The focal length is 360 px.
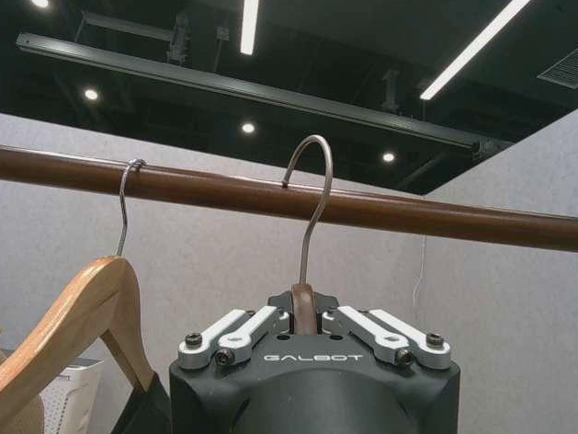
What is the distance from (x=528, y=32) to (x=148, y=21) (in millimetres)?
3518

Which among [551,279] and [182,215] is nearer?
[551,279]

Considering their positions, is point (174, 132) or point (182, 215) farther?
point (174, 132)

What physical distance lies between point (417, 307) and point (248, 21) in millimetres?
2445

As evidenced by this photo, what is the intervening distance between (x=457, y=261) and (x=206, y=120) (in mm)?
2816

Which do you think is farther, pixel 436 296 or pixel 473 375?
pixel 436 296

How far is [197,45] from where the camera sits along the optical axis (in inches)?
150.33

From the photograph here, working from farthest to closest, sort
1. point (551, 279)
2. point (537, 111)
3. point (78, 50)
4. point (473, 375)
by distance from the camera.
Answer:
1. point (537, 111)
2. point (78, 50)
3. point (473, 375)
4. point (551, 279)

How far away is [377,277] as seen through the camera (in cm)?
208.3

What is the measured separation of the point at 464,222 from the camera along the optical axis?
0.243 metres

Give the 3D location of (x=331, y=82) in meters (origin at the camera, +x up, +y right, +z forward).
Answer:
(1.546, 0.481, 4.129)

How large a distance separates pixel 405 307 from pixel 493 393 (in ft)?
2.174

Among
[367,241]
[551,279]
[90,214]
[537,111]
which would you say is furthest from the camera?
[537,111]

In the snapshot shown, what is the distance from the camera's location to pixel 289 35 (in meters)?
3.525

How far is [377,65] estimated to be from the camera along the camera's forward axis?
387.3 cm

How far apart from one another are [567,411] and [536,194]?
0.769m

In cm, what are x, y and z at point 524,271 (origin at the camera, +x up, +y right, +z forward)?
(-21.6, 92.6, 141.6)

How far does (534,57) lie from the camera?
3119 millimetres

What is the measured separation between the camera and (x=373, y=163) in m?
4.719

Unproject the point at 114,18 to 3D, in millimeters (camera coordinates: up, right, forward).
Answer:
(1987, -1750, 3551)

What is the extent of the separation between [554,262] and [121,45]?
4.121 metres

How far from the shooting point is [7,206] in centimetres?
167.3

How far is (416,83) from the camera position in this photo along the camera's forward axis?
3.978 m
